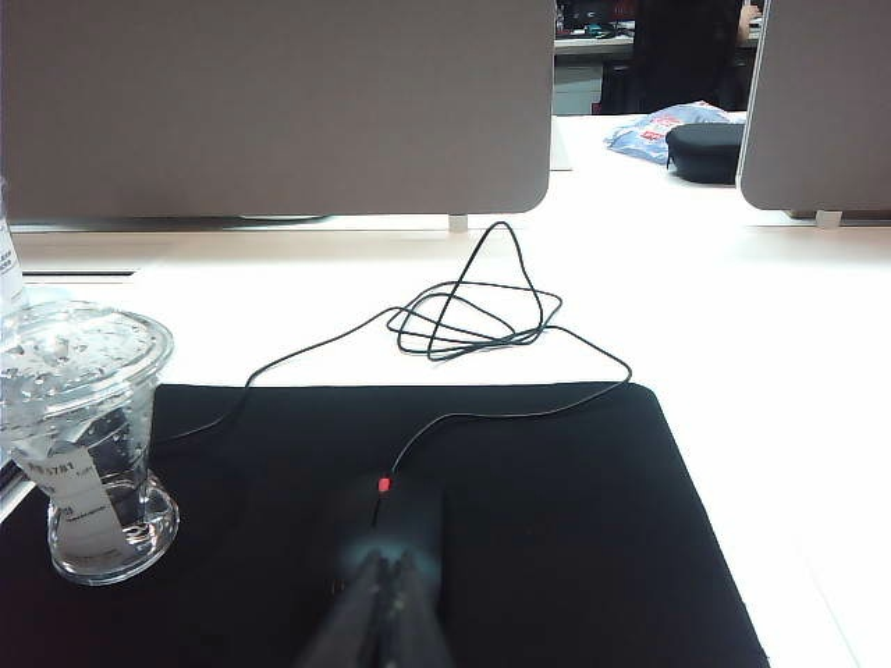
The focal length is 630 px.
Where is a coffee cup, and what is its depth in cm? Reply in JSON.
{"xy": [91, 440], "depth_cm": 24.8}
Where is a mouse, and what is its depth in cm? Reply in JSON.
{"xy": [389, 521], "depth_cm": 27.9}
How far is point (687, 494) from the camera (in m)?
0.330
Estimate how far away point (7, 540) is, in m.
0.317
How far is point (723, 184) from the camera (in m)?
0.852
